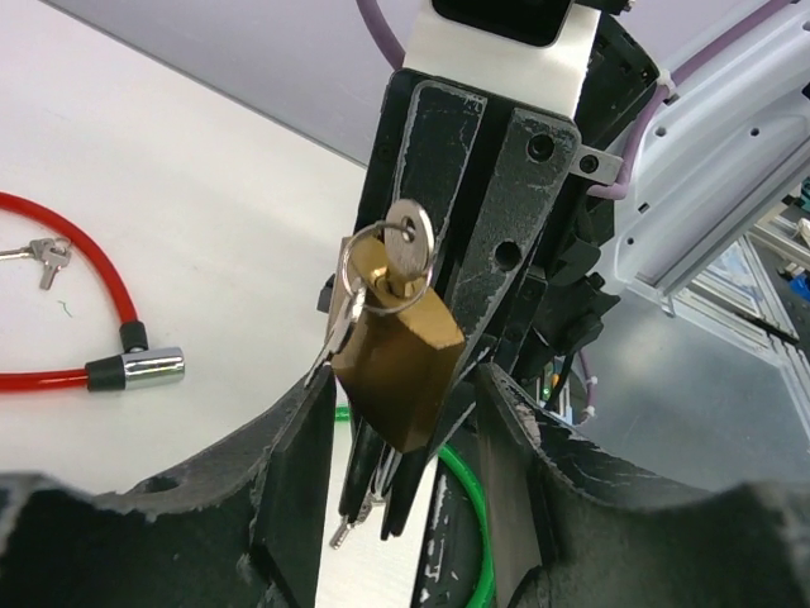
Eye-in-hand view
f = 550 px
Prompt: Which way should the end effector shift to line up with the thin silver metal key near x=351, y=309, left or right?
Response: left

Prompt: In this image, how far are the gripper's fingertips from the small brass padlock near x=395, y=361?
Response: 3.2 cm

